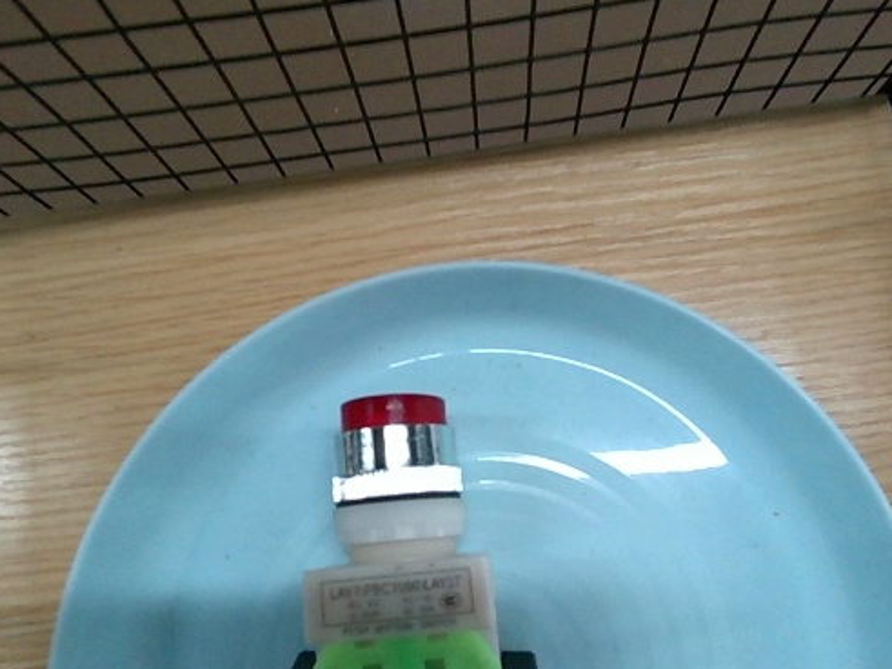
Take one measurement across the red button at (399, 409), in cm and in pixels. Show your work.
Actual size ≈ 2.2 cm
Endpoints: (343, 414), (444, 406)
Size in pixels = √((444 − 343)² + (414 − 406)²) = 101 px
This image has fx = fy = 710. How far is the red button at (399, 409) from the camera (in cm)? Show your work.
Distance from the camera = focal length × actual size ÷ size in pixels = 710 × 2.2 ÷ 101 = 15.5 cm
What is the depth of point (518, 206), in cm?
18.6
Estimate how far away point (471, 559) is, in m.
0.142
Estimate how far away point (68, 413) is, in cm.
18.1
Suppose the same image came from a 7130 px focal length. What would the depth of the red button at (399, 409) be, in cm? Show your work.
Distance from the camera = focal length × actual size ÷ size in pixels = 7130 × 2.2 ÷ 101 = 155.3 cm
